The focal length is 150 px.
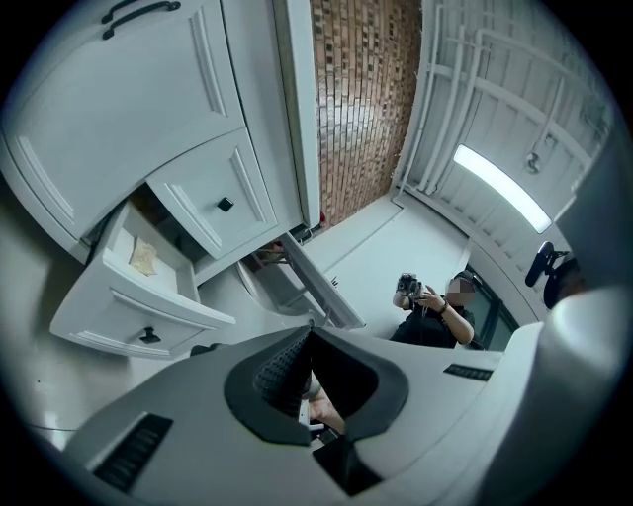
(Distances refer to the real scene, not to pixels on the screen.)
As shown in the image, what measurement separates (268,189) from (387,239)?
1418mm

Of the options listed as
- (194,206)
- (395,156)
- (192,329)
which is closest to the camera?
(192,329)

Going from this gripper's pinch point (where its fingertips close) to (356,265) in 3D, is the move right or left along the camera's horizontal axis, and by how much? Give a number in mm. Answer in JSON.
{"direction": "right", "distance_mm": 368}

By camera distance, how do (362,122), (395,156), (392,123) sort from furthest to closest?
1. (395,156)
2. (392,123)
3. (362,122)

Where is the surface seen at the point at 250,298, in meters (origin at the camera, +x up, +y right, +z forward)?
(-0.225, -0.307, 0.656)

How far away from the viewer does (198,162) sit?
8.44 inches

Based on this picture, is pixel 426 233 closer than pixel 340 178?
No

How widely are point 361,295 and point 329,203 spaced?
85.7 cm

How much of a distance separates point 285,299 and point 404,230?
4.703 feet

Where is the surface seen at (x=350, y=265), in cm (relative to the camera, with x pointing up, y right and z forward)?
(-12.9, 32.0, 135.2)

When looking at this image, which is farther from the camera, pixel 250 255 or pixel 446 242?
pixel 446 242

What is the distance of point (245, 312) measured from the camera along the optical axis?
62.7 cm

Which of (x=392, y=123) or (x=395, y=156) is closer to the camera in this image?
(x=392, y=123)

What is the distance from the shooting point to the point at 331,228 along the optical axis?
158.6 centimetres

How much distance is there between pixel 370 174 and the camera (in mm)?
1359

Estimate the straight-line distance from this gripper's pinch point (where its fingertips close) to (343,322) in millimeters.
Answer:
680

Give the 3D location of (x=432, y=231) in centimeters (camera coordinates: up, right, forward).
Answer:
(23.3, 138.7, 150.7)

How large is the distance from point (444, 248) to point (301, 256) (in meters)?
1.651

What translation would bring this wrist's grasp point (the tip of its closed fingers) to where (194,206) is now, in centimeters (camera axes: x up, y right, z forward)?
(15.2, -27.2, 15.5)

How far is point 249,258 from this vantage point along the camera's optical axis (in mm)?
1029

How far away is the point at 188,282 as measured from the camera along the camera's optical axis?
36.8 centimetres

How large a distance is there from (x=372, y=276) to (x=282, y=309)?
820 mm

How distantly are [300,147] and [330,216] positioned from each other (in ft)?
3.835

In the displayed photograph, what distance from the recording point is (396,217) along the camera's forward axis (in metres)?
1.625

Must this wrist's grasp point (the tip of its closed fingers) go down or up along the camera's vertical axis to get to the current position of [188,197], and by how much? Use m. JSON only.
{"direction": "up", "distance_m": 0.166}

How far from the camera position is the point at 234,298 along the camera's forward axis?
64.1 centimetres

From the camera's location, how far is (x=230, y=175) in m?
0.274
